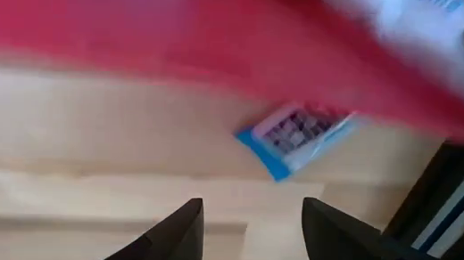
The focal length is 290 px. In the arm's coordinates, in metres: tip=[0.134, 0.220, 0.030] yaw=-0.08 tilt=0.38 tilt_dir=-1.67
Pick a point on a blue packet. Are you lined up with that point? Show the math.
Blue packet: pixel (294, 136)
Going straight down, the gripper lands at: (253, 151)
Offset right in the image ≈ 0.017 m
Offset up in the image ≈ 0.008 m
Image right, in the arm's axes = (cos(yaw), sin(yaw)) = (cos(-0.08), sin(-0.08)) = (0.997, -0.080)
Image up, in the arm's axes = (-sin(yaw), cos(yaw)) = (0.080, 0.997)
Move = offset right × image right + offset up × image up = 0.017 × (0.997, -0.080) + 0.008 × (0.080, 0.997) = (0.018, 0.007) m
Goal = tip + move = (0.134, 0.220) + (0.018, 0.007) = (0.152, 0.227) m
Length of the move = √(0.018² + 0.007²) = 0.019 m
Lined up (within 0.02 m)? 0.019 < 0.02, so yes
